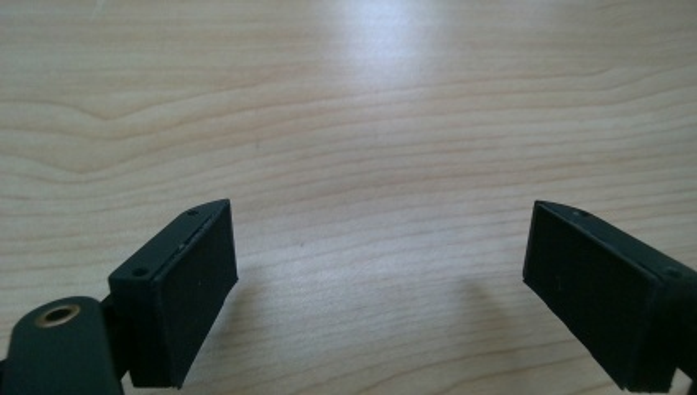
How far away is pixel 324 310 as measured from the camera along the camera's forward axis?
10.7 cm

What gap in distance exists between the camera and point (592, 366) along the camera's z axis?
103 mm

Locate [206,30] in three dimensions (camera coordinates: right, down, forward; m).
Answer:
(-0.067, -0.078, 0.166)

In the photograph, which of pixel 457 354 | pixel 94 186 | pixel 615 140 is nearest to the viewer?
pixel 457 354

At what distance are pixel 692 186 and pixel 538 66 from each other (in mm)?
77

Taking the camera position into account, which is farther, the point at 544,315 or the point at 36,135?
the point at 36,135

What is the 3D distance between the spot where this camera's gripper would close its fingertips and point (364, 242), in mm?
10

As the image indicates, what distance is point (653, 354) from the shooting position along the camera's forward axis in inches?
2.43

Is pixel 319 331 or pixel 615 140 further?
pixel 615 140

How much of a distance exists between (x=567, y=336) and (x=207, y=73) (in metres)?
0.17

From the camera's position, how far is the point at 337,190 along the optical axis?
12.8 cm

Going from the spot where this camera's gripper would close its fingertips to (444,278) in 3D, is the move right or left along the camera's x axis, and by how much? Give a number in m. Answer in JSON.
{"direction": "right", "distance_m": 0.021}

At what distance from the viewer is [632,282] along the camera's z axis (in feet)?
0.21

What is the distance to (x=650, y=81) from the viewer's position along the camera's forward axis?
0.538ft

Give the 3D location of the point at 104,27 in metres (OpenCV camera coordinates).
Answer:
(-0.113, -0.079, 0.164)

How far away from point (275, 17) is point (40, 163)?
0.12 m

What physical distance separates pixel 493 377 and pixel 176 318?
0.281ft

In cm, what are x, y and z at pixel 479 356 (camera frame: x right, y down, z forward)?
(3.8, 4.6, 10.3)

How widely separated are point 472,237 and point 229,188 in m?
0.09

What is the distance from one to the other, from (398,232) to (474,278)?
0.03 meters

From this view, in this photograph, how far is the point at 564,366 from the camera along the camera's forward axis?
102 mm

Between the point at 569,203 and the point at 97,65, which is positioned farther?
the point at 97,65

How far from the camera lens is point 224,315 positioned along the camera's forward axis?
0.10 m

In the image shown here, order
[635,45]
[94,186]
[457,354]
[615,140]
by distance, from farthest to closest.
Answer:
[635,45], [615,140], [94,186], [457,354]

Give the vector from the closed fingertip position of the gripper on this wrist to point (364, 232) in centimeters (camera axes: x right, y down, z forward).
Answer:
(-0.4, 0.4, 0.7)

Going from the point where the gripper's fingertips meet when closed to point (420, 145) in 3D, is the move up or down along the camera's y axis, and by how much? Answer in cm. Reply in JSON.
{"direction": "up", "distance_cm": 2.8}

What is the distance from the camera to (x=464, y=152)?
139 mm
